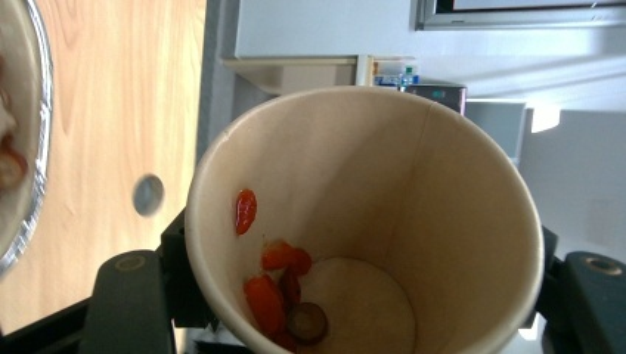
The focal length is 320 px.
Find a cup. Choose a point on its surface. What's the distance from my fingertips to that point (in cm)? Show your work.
Where the fingertips would meet: at (337, 195), depth ≈ 11.2 cm
Cup: at (412, 192), depth ≈ 11.5 cm
Ahead = object depth − fingertip depth = 11.5 − 11.2 = 0.3 cm
Right of the fingertips ≈ 2.7 cm
Down from the fingertips ≈ -0.1 cm
Straight-line distance = √(ahead² + right² + down²) = √(0.3² + 2.7² + (-0.1)²) = 2.7 cm
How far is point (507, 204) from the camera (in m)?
0.076
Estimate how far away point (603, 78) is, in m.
1.441
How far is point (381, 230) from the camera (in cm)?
13.9
